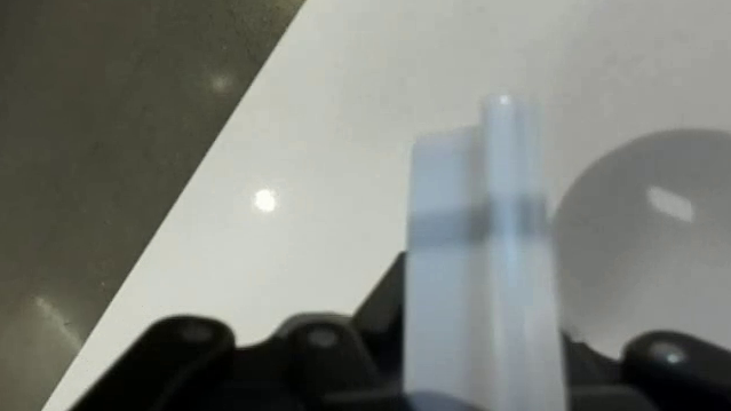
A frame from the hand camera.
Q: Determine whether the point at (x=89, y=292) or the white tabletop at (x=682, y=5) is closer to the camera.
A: The white tabletop at (x=682, y=5)
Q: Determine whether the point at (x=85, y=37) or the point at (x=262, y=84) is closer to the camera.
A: The point at (x=262, y=84)
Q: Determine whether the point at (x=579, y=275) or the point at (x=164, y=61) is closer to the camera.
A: The point at (x=579, y=275)
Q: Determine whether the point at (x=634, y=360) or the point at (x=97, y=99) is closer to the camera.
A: The point at (x=634, y=360)
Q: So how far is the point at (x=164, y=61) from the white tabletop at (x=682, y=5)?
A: 1470 mm
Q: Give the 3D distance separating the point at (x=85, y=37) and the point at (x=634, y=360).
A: 1698 mm
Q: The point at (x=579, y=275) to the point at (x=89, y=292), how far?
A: 1799 mm
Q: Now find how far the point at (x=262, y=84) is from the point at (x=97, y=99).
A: 1554 mm
